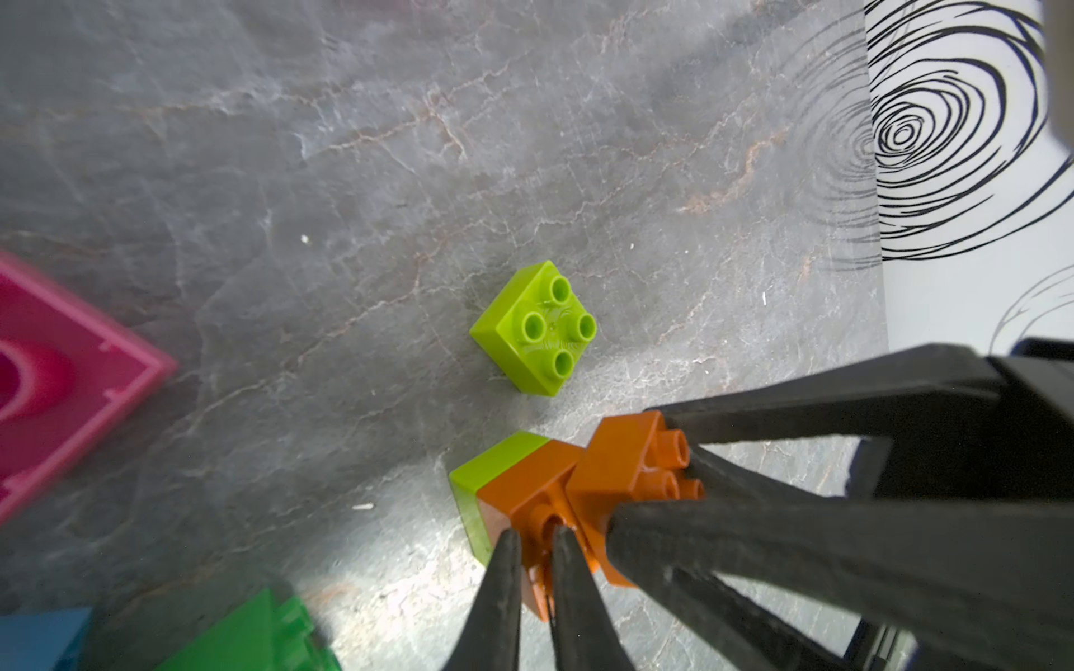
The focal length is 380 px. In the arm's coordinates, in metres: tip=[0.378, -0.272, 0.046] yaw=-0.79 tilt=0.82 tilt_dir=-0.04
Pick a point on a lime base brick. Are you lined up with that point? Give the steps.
Lime base brick: pixel (493, 462)
Spot straight below the gripper: (485, 518)
Offset right in the picture ~ 0.006 m
Offset up in the picture ~ 0.014 m
Picture right, in the arm's axes = (cos(yaw), sin(yaw)) = (cos(-0.79), sin(-0.79)) = (0.704, -0.710)
Picture up, in the arm's axes = (-sin(yaw), cos(yaw)) = (0.710, 0.704)
Move = offset right * picture right + offset up * picture up = 0.006 * (0.704, -0.710) + 0.014 * (0.710, 0.704) = (0.014, 0.006) m
Goal = tip + move = (0.378, -0.272) + (0.014, 0.006) = (0.392, -0.266) m
Distance to move = sqrt(0.014**2 + 0.006**2) = 0.015 m
Lined up (within 0.02 m)? 0.015 < 0.02, so yes
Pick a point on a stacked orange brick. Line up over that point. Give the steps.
Stacked orange brick: pixel (524, 493)
Spot straight below the gripper: (485, 518)
Offset right in the picture ~ 0.000 m
Offset up in the picture ~ 0.013 m
Picture right, in the arm's axes = (cos(yaw), sin(yaw)) = (cos(-0.79), sin(-0.79)) = (0.704, -0.710)
Picture up, in the arm's axes = (-sin(yaw), cos(yaw)) = (0.710, 0.704)
Move = offset right * picture right + offset up * picture up = 0.000 * (0.704, -0.710) + 0.013 * (0.710, 0.704) = (0.009, 0.009) m
Goal = tip + move = (0.378, -0.272) + (0.009, 0.009) = (0.387, -0.263) m
Distance to move = sqrt(0.009**2 + 0.009**2) = 0.013 m
Lined up already (within 0.02 m)? 0.013 < 0.02, so yes
